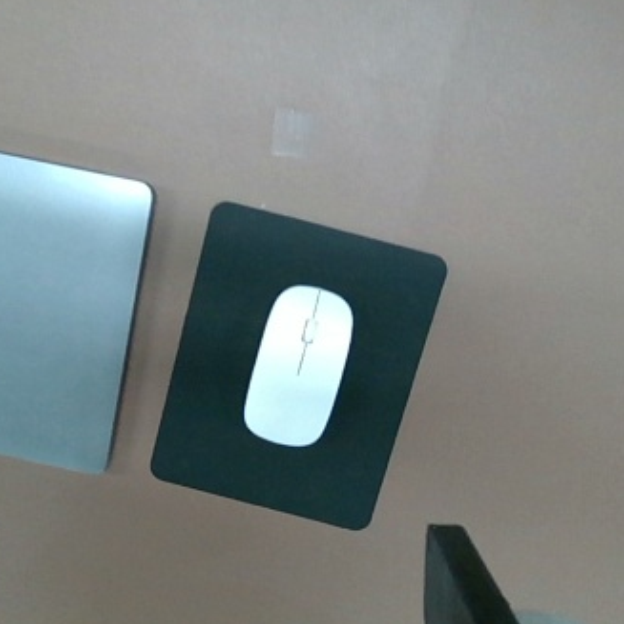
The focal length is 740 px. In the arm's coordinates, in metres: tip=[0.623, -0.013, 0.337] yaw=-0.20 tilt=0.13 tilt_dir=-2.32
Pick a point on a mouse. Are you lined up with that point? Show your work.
Mouse: pixel (308, 334)
Spot straight below the gripper: (274, 255)
Error right in the image ≈ 0.022 m
Error up in the image ≈ -0.054 m
Image right, in the arm's axes = (cos(yaw), sin(yaw)) = (cos(-0.20), sin(-0.20)) = (0.980, -0.199)
Image up, in the arm's axes = (-sin(yaw), cos(yaw)) = (0.199, 0.980)
Move = error right × image right + error up × image up = 0.022 × (0.980, -0.199) + (-0.054) × (0.199, 0.980) = (0.011, -0.057) m
New position = tip + move = (0.623, -0.013) + (0.011, -0.057) = (0.634, -0.070) m
Length of the move = √(0.011² + (-0.057)²) = 0.058 m
Lined up (within 0.02 m)? 0.058 ≥ 0.02, so no
